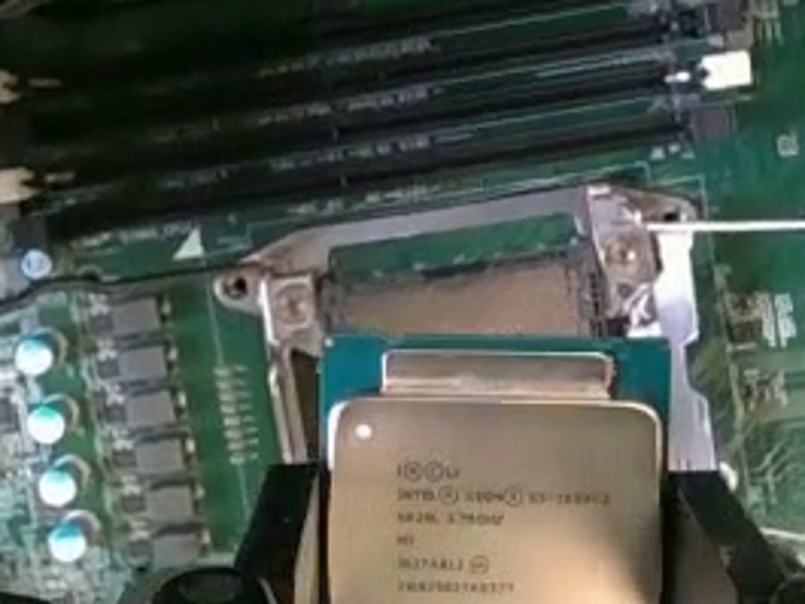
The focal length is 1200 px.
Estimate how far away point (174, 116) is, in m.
0.260
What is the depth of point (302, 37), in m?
0.257
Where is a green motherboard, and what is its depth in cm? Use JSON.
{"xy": [10, 223], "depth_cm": 25.5}
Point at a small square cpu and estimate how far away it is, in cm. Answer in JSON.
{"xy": [496, 465], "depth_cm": 14.2}
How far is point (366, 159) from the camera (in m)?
0.258
